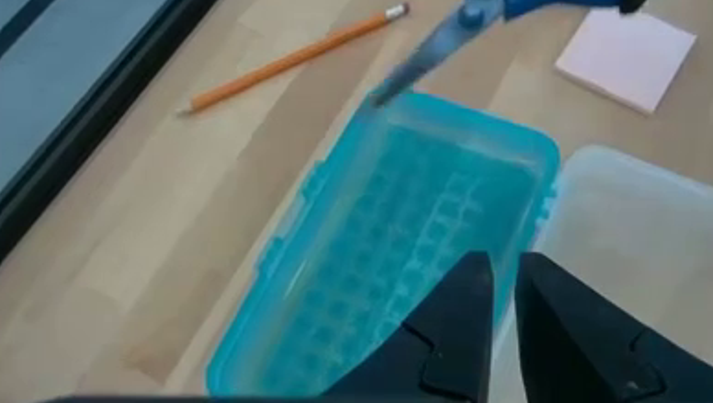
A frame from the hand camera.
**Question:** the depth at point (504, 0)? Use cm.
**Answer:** It's about 26.1 cm away.

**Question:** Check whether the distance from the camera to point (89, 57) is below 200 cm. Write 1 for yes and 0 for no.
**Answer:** 1

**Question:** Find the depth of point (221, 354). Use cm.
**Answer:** About 35.2 cm from the camera.

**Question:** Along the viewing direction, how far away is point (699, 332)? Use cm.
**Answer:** Maybe 31.6 cm.

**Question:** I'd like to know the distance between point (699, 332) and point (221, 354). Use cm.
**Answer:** approx 27.2 cm

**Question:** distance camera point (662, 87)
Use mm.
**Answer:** 384 mm from the camera.

